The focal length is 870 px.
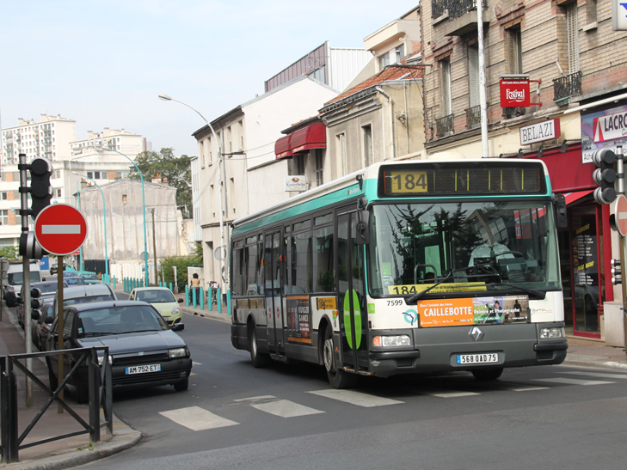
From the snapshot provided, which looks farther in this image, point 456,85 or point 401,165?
point 456,85

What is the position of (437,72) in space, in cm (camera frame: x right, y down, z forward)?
(386, -507, 2712)

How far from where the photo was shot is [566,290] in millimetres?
20643

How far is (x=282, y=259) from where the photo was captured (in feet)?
52.1

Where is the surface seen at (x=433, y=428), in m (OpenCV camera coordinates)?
(1.22, 1.97, 8.86)

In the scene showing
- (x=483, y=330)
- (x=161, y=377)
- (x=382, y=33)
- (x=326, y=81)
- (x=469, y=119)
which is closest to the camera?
(x=483, y=330)

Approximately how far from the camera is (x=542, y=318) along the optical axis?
1123cm

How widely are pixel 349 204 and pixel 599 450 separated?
5696mm

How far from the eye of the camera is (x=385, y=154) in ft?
104

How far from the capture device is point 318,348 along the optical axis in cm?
1377

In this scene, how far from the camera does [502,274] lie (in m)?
11.2

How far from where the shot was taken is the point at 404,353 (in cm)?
1090

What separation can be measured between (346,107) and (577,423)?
2741cm

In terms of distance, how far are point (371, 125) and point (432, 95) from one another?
18.1ft

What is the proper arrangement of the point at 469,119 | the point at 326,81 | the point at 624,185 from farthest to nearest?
the point at 326,81, the point at 469,119, the point at 624,185

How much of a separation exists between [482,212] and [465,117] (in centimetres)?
1463

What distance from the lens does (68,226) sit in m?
11.7

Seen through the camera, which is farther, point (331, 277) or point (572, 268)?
point (572, 268)

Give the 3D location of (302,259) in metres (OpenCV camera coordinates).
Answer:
(-0.18, 0.40, 14.53)

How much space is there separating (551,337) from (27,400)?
21.4 ft

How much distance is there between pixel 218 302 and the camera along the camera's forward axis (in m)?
40.0

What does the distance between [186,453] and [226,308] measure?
33.0 meters

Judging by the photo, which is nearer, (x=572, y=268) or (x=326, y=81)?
(x=572, y=268)
